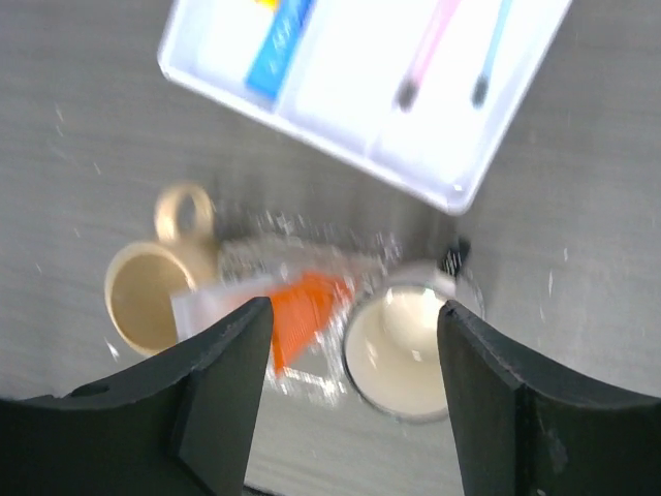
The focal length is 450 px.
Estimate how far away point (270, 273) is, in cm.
31.1
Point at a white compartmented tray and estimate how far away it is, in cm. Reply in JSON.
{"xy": [425, 145], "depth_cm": 34.9}
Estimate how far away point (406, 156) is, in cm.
35.4
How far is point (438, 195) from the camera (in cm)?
32.1
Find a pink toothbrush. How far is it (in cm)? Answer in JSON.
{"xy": [428, 45], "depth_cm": 33.6}
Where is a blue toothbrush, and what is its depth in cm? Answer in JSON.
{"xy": [482, 83], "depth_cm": 32.9}
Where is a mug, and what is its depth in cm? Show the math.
Pixel: (160, 268)
Endpoints: (122, 337), (208, 197)
Span in pixels = sqrt((208 - 122)^2 + (337 - 197)^2) = 164 px
Real span ≈ 12.8 cm
Depth = focal length * real span / span in pixels = 450 * 12.8 / 164 = 35.1 cm
